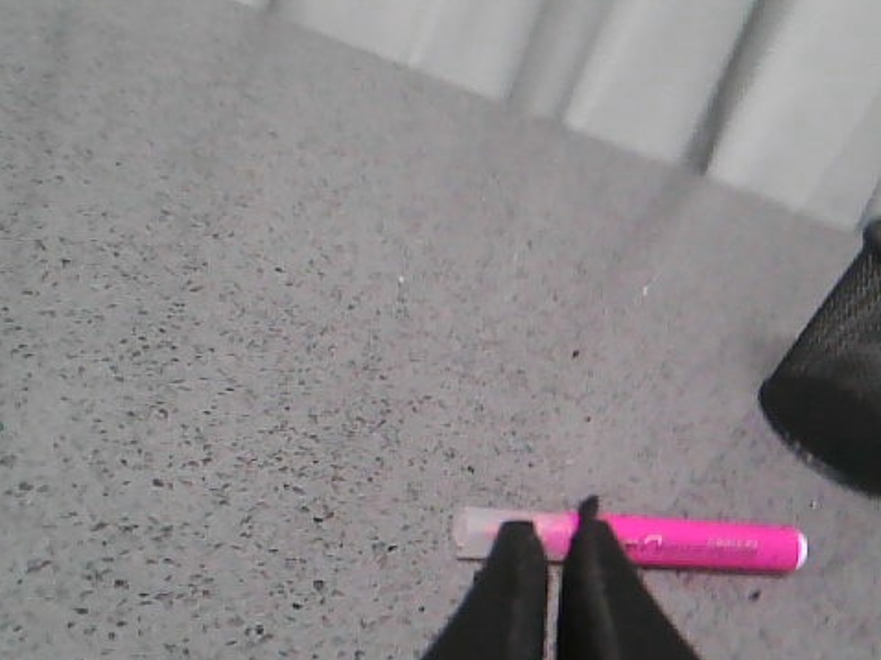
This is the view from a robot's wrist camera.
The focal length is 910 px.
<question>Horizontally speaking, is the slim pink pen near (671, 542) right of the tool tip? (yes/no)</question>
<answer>yes</answer>
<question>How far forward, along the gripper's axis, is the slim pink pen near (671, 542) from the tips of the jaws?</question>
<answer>6.3 inches</answer>
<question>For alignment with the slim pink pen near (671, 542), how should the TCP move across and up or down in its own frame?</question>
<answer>right: 1.6 inches, down: 4.0 inches</answer>
